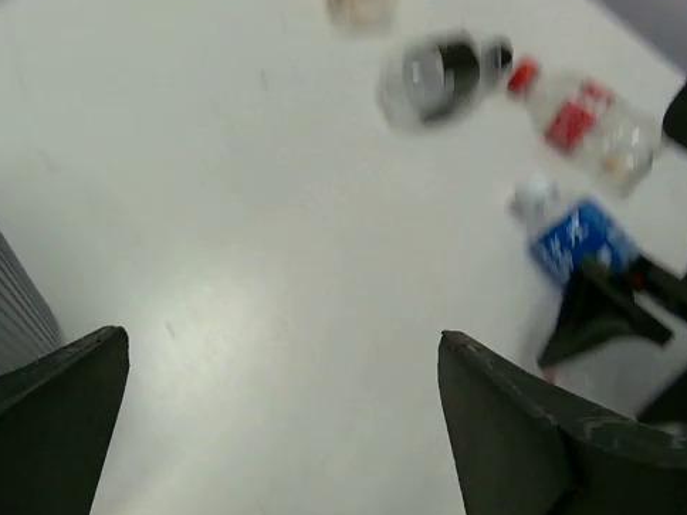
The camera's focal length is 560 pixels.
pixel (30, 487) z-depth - 9.3 cm
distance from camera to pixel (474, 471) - 11.8 cm
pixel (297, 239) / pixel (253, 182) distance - 6.4 cm
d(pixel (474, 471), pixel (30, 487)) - 8.7 cm
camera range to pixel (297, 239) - 47.5 cm
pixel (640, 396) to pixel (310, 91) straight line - 40.3 cm
